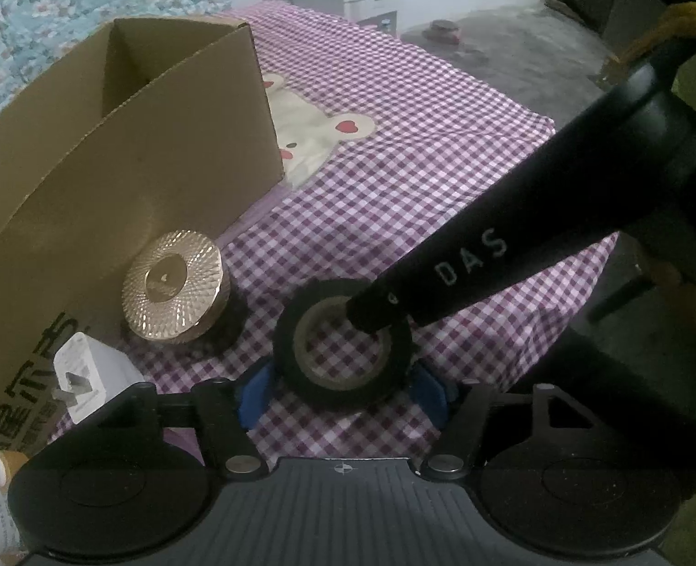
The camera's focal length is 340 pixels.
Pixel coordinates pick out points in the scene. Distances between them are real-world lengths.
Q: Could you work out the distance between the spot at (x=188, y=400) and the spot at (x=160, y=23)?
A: around 0.208 m
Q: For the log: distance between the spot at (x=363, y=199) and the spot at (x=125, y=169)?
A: around 0.127 m
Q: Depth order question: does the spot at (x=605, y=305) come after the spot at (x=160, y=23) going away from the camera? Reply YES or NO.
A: YES
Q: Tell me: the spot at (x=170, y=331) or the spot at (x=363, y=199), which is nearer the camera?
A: the spot at (x=170, y=331)
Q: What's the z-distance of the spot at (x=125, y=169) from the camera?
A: around 0.111 m
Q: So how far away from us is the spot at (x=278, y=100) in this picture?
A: around 0.245 m
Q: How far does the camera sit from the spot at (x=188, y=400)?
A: around 0.087 m
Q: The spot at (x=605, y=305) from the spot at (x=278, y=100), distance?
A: around 0.687 m
